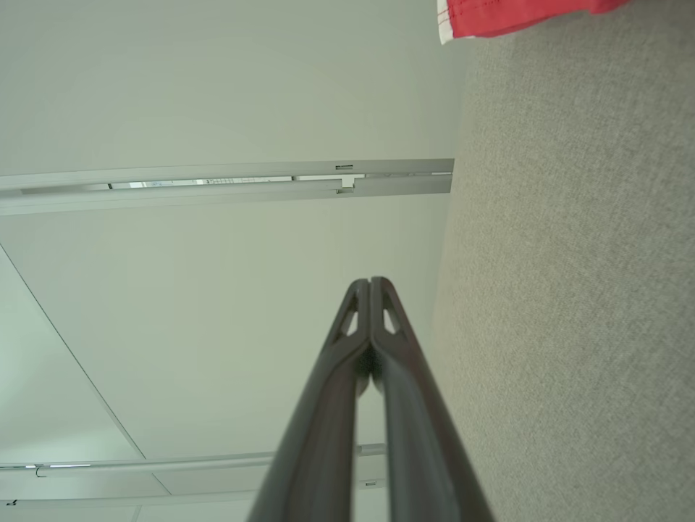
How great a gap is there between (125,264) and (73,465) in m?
0.826

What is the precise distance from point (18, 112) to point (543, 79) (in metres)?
0.774

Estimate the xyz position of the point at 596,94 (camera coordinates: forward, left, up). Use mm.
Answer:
(159, -116, 78)

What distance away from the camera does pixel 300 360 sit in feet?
2.922

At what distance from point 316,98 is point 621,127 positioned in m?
0.512

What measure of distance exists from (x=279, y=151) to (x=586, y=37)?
527 millimetres

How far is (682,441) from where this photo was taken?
12.8 cm

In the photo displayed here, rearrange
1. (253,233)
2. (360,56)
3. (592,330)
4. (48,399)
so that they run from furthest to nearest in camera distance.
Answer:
(48,399) → (253,233) → (360,56) → (592,330)

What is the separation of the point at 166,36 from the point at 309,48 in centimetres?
21.6

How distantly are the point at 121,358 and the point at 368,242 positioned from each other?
670mm

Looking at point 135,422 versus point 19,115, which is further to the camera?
point 135,422

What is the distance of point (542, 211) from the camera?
20.6 centimetres

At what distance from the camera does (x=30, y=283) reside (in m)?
0.749

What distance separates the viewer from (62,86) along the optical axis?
0.562m

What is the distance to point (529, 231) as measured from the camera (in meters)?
0.220

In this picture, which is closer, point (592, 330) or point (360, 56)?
point (592, 330)

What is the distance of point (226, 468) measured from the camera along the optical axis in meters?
1.125

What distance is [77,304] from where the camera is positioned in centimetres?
78.5

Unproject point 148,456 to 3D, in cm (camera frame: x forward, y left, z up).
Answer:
(108.1, 60.6, -59.5)

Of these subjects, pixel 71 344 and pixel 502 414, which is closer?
pixel 502 414

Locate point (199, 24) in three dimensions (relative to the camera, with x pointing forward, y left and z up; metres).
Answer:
(0.525, 0.220, 0.352)

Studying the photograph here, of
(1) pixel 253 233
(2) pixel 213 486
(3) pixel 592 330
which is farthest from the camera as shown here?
(2) pixel 213 486

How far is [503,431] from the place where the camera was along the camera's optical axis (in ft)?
0.911
